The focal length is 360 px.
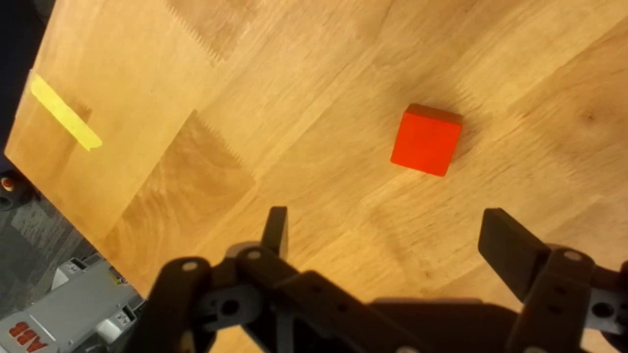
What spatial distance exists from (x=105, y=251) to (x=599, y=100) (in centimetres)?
45.5

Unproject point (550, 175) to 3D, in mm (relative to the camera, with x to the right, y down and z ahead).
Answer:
(142, -2, 218)

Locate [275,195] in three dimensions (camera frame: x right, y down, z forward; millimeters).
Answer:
(-32, 13, 294)

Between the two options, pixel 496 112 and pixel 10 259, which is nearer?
pixel 496 112

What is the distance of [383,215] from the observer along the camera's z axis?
0.875ft

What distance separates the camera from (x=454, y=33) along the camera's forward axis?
20.9 centimetres

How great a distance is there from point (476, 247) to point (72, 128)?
14.74 inches

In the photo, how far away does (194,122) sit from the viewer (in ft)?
0.970

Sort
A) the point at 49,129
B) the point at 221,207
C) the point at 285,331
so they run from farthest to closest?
the point at 49,129 → the point at 221,207 → the point at 285,331

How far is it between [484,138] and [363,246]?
119 mm

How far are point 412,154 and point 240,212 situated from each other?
0.540 feet

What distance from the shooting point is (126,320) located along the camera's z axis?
1.512 m

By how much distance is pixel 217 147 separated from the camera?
29.6 cm

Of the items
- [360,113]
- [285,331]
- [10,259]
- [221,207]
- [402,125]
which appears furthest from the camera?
[10,259]

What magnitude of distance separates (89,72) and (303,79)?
0.668 feet

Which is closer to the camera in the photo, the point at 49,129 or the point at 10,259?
the point at 49,129

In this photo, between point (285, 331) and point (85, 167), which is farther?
point (85, 167)

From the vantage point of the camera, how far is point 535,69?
20.1 centimetres

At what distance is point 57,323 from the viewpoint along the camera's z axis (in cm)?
134.7

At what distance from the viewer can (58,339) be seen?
1319mm

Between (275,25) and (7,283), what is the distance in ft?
8.364

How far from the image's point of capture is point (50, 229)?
1.675 metres

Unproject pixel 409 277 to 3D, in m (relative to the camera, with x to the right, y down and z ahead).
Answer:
(0.072, 0.076, 0.278)
